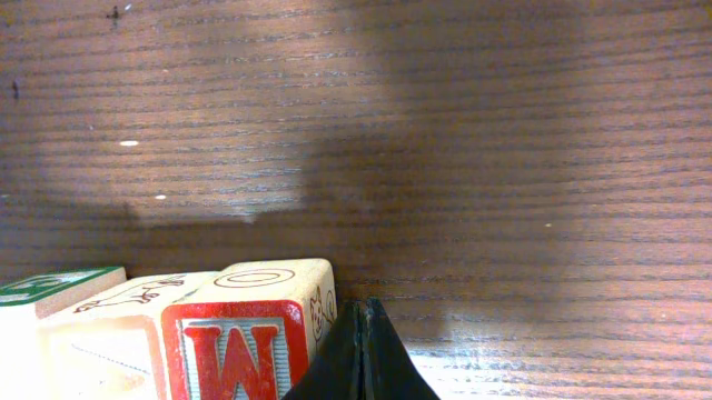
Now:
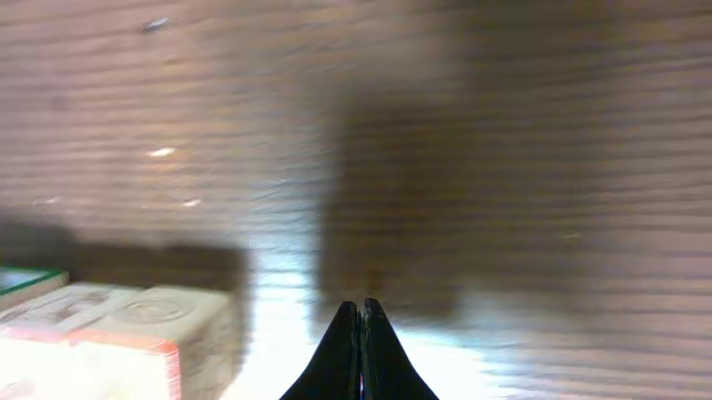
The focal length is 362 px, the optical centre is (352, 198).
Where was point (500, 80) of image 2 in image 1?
[473, 70]
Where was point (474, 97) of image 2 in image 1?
[448, 87]
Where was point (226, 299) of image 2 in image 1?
hidden
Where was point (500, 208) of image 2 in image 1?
[475, 197]
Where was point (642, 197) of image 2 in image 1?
[611, 185]
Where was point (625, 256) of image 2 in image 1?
[597, 244]
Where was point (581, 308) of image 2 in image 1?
[556, 297]
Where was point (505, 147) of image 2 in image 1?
[479, 136]
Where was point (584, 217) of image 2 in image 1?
[557, 206]
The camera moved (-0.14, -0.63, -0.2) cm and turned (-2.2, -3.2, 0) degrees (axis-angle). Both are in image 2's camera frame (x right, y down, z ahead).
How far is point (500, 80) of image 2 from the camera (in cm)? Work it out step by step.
Match in image 1: (473, 70)
Lens distortion: small
With the camera's turn undone = (473, 70) rotated by (2.2, 3.2, 0) degrees = (498, 51)
Shift in y = 51 - 80 = -29 px
Pixels from centre = 51 - 198 = -147 px
Depth = (focal length × move down - pixels from centre × move ahead) / shift = (362 × (-0.63) - (-147) × (-0.2)) / (-29) = (-228.06 - 29.4) / (-29) = -257.46 / (-29) = 8.9 cm
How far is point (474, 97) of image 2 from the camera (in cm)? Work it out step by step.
Match in image 1: (448, 87)
Lens distortion: small
With the camera's turn undone = (448, 87) rotated by (2.2, 3.2, 0) degrees = (471, 70)
Shift in y = 70 - 97 = -27 px
Pixels from centre = 70 - 198 = -128 px
Depth = (focal length × move down - pixels from centre × move ahead) / shift = (362 × (-0.63) - (-128) × (-0.2)) / (-27) = (-228.06 - 25.6) / (-27) = -253.66 / (-27) = 9.4 cm
